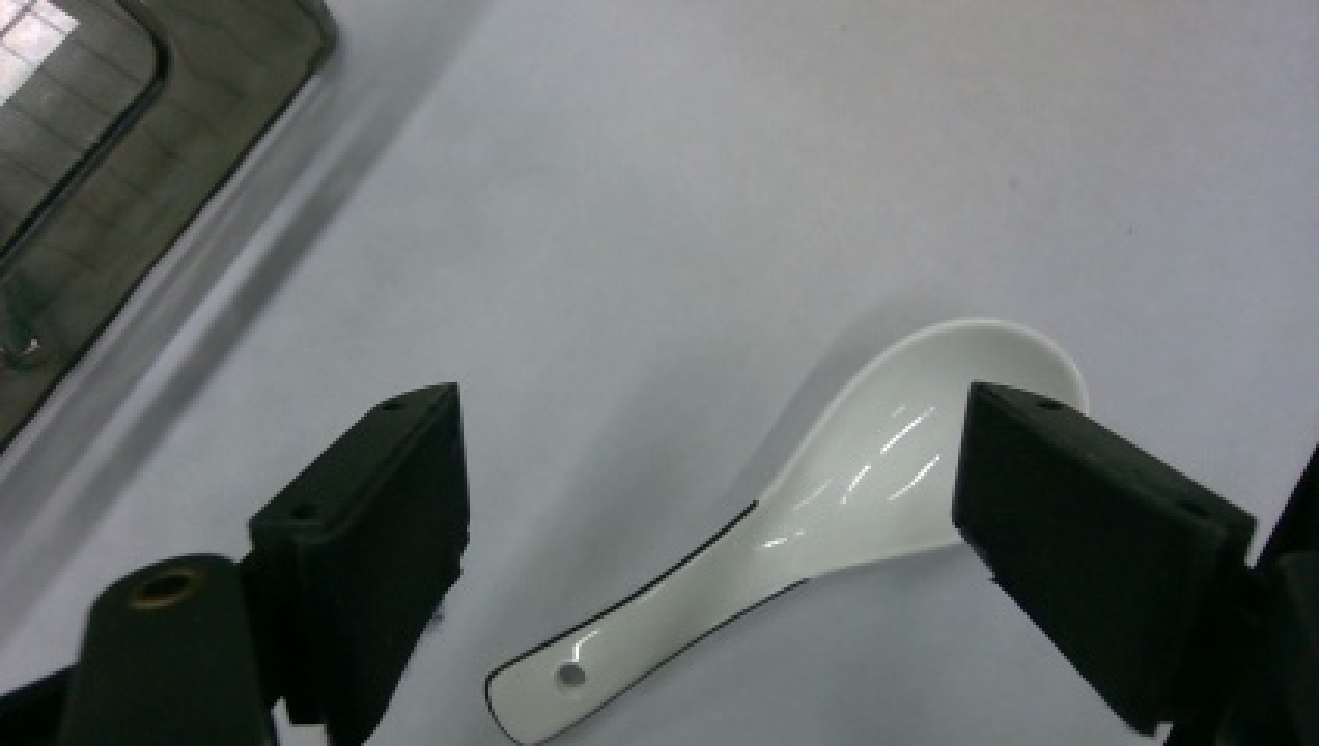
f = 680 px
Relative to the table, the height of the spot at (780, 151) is 0 mm.
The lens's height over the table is 151 mm.
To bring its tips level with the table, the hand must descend 38 mm.
